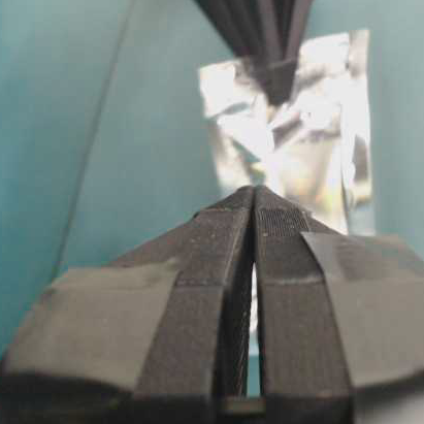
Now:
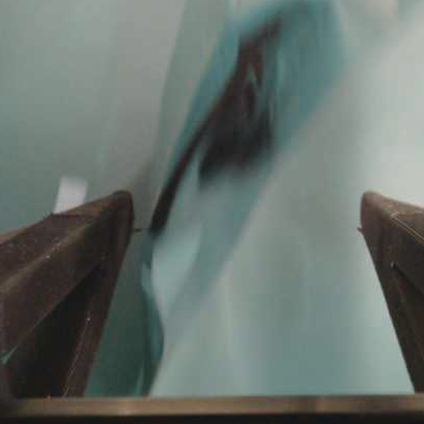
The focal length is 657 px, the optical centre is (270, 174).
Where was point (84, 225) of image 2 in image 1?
on the gripper
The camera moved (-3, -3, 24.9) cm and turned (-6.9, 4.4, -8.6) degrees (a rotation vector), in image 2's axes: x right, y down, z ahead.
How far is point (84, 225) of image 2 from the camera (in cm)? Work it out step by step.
In image 1: it moves with the camera, so can't triangulate
Depth by eye ≈ 11.5 cm
